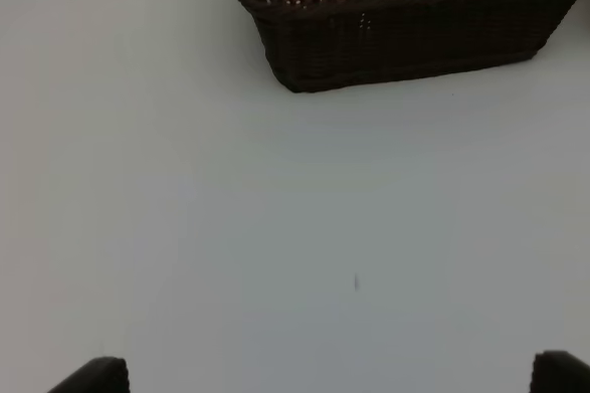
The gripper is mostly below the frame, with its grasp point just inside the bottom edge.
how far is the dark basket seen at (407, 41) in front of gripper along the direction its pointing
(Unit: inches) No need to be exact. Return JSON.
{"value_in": 11}

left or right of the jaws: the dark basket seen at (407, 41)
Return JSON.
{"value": "right"}

